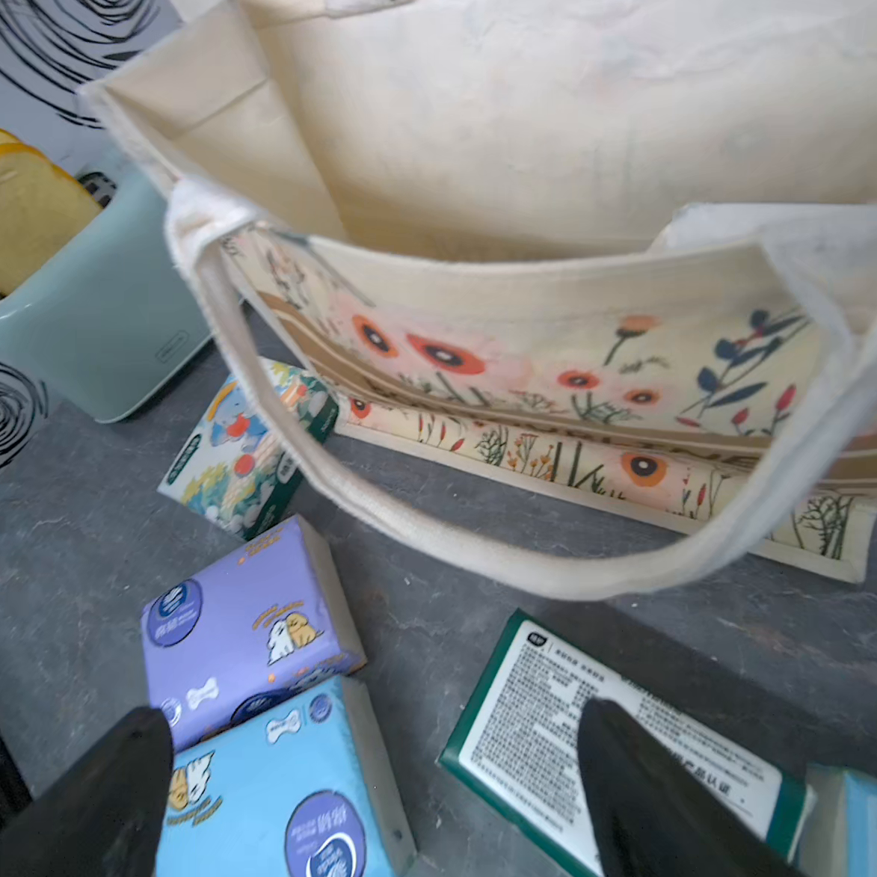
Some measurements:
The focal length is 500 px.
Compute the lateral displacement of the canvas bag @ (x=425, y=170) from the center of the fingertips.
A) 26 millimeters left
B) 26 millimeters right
B) 26 millimeters right
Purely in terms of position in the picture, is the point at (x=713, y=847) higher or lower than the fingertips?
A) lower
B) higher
A) lower
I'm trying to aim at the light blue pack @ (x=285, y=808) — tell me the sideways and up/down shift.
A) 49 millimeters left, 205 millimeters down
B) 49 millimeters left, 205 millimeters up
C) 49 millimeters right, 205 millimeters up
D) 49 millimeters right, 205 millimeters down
A) 49 millimeters left, 205 millimeters down
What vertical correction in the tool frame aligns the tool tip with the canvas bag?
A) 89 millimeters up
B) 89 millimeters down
A) 89 millimeters up
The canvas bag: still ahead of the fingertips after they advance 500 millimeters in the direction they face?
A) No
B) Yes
A) No
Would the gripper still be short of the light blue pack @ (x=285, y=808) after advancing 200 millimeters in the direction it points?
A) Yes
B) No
B) No
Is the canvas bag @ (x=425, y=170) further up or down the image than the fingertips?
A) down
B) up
B) up
